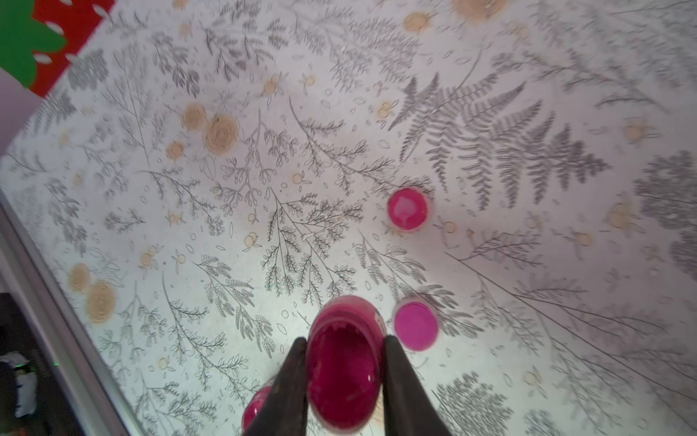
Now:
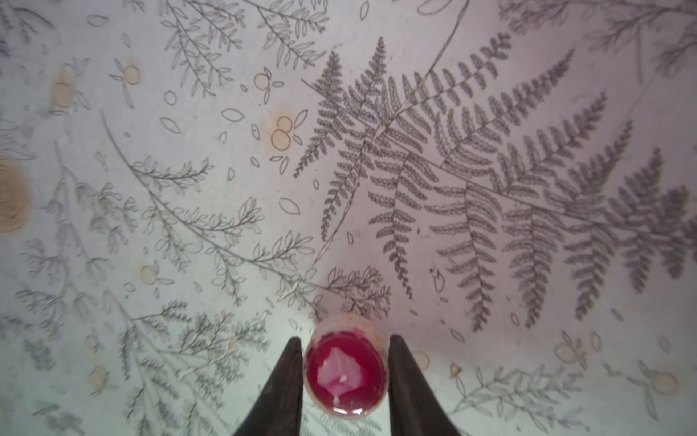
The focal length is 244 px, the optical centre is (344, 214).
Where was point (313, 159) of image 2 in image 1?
[399, 122]
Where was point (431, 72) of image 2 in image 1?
[460, 87]
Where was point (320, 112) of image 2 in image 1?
[405, 101]
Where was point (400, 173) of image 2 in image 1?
[443, 130]
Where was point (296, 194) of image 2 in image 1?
[388, 138]
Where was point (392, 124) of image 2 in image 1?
[440, 108]
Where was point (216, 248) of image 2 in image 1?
[340, 164]
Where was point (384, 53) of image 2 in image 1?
[438, 78]
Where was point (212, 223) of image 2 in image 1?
[340, 151]
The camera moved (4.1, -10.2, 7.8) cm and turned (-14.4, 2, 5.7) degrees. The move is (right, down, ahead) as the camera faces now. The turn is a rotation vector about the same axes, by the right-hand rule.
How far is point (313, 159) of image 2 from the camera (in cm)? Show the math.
Match in image 1: (399, 122)
Lens distortion: small
With the camera's turn undone = (399, 122) rotated by (14.4, -2, -5.7) degrees = (383, 38)
Shift in y = 38 − 159 = -121 px
Pixels from centre = 38 − 214 = -176 px
Depth = (focal length × move down − pixels from centre × move ahead) / shift = (244 × (-10.2) − (-176) × 7.8) / (-121) = (-2488.8 − (-1372.8)) / (-121) = -1116 / (-121) = 9.2 cm
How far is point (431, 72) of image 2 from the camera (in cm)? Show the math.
Match in image 1: (460, 87)
Lens distortion: small, but non-square pixels can throw off triangulation
Depth by eye ≈ 9.3 cm
